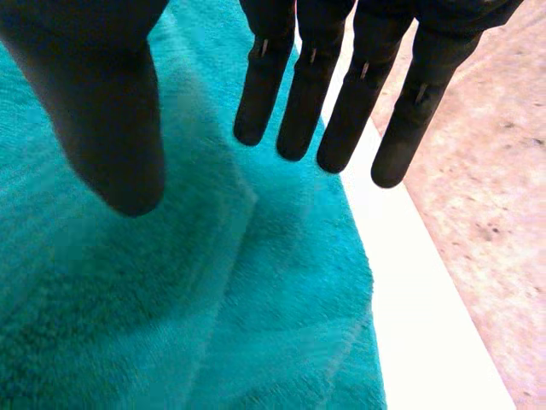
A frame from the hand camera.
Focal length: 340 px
Please tell me the depth of the surface at (496, 32) as seen from the camera.
~44.0 centimeters
